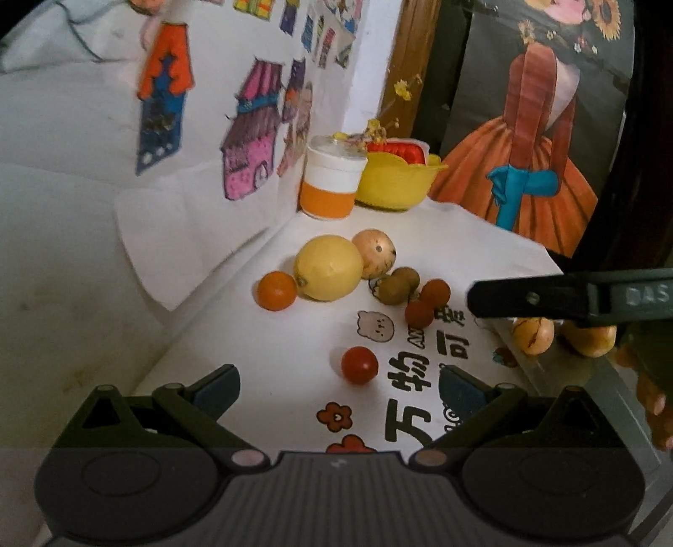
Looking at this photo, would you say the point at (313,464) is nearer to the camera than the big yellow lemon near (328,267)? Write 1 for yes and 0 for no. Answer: 1
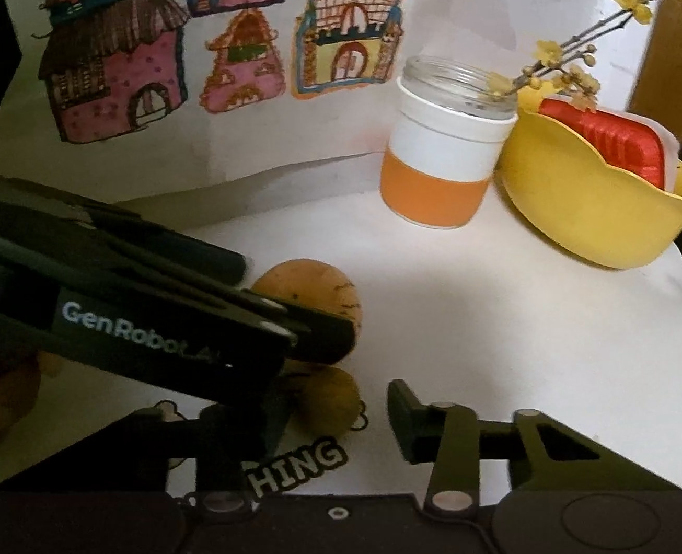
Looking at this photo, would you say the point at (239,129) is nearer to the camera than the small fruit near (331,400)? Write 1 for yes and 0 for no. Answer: 0
